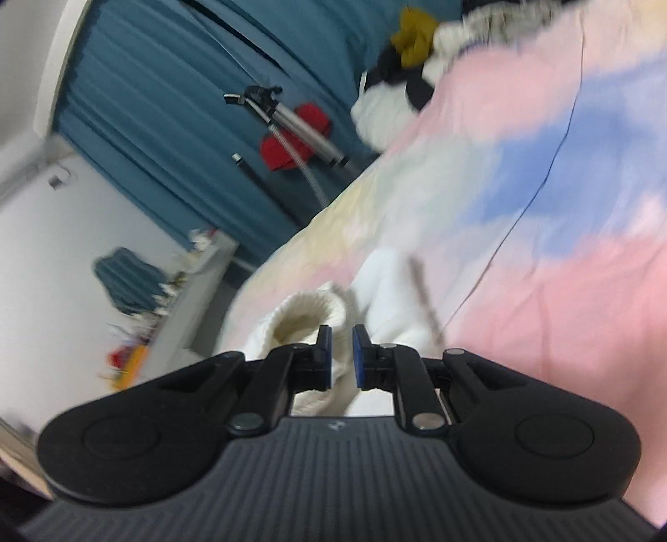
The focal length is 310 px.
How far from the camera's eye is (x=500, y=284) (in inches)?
8.94

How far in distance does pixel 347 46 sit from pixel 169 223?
5.390 feet

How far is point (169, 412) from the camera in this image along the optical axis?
0.174ft

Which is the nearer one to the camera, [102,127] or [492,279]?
[492,279]

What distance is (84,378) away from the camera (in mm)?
1079

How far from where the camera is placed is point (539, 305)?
0.189 m

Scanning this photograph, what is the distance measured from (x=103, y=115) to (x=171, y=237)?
104.5 cm

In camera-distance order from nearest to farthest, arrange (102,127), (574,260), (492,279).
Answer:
(574,260), (492,279), (102,127)

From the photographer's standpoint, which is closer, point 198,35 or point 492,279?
point 492,279

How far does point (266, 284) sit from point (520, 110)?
57.2 cm

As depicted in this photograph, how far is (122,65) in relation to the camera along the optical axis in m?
1.250

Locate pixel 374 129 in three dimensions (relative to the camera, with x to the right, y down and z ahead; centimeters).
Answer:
(12.5, -48.2, 106.7)

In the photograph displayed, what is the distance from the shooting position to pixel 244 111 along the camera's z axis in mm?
1485

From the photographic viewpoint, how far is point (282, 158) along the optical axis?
1.531m

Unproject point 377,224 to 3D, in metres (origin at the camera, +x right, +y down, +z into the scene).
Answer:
(0.057, -0.056, 0.467)

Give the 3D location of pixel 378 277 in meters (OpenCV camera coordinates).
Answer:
(0.038, 0.016, 0.304)

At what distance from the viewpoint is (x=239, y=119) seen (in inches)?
59.86

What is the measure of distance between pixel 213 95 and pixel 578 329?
5.926 feet

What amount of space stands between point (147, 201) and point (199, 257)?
605mm

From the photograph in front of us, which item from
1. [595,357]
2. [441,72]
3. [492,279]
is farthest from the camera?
[441,72]

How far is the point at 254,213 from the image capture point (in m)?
1.913

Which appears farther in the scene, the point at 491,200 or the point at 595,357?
the point at 491,200

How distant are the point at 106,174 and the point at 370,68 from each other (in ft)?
6.243
